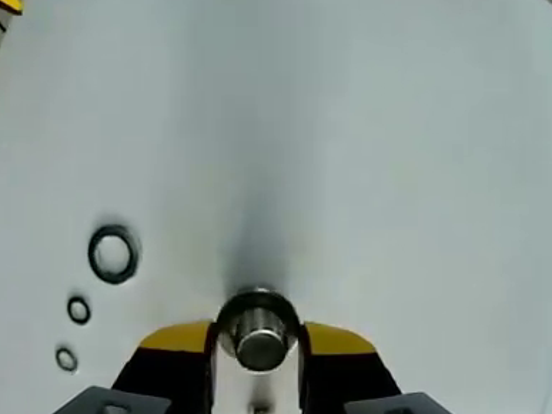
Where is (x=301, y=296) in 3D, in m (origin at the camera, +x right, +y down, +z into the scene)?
(0.015, 0.050, 0.166)

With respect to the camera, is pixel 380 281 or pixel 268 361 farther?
pixel 380 281

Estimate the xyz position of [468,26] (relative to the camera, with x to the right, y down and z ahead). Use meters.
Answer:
(0.186, -0.163, 0.203)

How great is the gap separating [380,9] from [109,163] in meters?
0.23

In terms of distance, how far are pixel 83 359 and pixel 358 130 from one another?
23.0 cm

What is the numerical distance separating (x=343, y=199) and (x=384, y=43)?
4.84 inches

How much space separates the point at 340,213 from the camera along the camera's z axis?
173 mm

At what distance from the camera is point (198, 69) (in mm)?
176

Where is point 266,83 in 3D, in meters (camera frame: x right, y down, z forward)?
(-0.005, -0.077, 0.178)

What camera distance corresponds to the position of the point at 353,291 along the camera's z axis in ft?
0.55

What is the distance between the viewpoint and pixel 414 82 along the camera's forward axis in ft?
0.62

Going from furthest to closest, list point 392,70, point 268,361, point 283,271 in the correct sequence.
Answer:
point 392,70 → point 283,271 → point 268,361

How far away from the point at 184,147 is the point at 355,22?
155 mm

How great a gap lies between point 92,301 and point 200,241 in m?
0.08

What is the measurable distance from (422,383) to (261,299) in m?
0.14

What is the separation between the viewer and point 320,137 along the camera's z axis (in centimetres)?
17.7

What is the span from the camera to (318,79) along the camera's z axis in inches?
7.14

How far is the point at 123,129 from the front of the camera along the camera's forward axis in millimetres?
168

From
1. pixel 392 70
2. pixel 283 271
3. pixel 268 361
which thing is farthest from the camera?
pixel 392 70

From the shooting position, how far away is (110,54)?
0.565 ft

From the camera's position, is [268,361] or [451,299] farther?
[451,299]

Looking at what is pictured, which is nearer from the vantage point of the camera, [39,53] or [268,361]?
[268,361]

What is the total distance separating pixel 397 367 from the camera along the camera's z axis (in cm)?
16.5
